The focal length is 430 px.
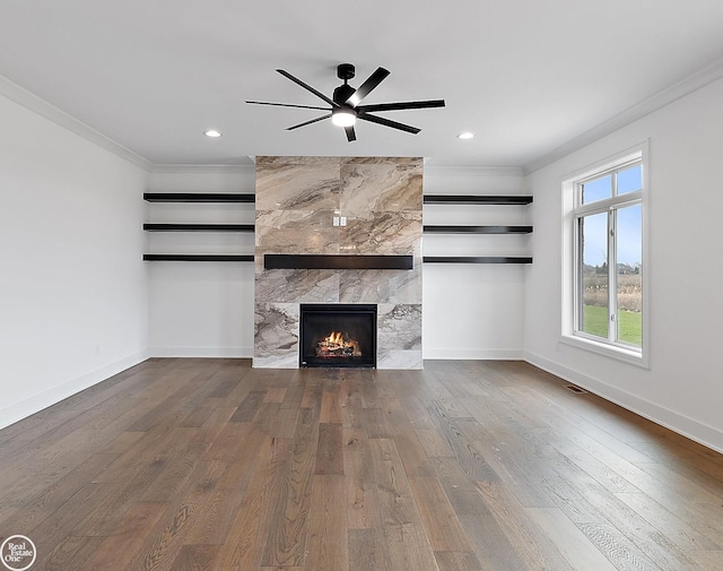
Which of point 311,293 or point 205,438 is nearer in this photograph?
point 205,438

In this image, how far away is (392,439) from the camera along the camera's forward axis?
309cm

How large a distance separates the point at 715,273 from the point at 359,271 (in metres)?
3.57

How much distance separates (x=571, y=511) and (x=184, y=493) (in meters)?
2.02

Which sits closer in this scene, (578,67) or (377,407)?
(578,67)

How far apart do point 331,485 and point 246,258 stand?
4.03m

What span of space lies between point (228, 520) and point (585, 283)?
4476mm

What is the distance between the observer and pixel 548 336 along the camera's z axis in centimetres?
541

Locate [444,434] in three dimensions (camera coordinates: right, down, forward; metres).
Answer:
(0.62, 1.12, 3.20)

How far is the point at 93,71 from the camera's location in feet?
10.4

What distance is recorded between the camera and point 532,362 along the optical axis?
5.79 m

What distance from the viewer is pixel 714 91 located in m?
3.03

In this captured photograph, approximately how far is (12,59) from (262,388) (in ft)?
11.0

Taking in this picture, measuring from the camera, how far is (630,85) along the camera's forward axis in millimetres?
3303

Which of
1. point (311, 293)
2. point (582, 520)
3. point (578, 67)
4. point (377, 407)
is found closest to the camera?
point (582, 520)

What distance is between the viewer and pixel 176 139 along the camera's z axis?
189 inches

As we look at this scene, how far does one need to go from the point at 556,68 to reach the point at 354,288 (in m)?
3.29

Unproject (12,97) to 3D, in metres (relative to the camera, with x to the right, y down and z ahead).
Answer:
(-2.80, -1.51, 3.43)

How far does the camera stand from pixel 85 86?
135 inches

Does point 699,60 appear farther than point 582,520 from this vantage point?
Yes

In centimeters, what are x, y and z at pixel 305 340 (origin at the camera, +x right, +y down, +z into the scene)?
(-74, 73, 563)

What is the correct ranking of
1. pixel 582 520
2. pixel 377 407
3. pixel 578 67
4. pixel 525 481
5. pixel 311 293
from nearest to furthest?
pixel 582 520, pixel 525 481, pixel 578 67, pixel 377 407, pixel 311 293

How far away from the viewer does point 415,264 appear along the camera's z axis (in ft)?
18.2
